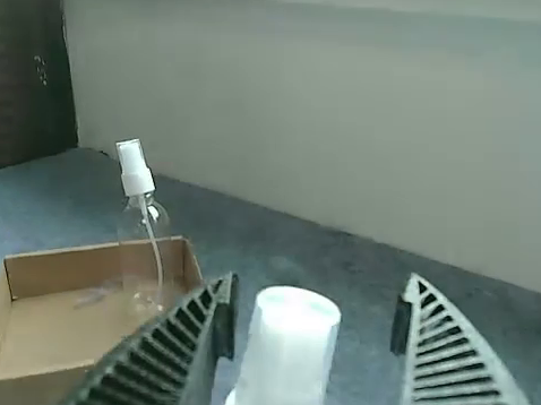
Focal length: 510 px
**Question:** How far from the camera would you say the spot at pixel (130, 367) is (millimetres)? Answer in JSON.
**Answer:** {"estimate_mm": 88}

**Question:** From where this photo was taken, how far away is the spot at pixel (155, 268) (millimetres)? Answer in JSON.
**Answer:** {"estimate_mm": 415}

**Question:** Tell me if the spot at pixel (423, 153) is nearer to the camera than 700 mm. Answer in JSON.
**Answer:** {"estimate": true}

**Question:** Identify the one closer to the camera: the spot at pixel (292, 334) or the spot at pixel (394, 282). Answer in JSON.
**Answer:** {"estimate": "spot at pixel (292, 334)"}

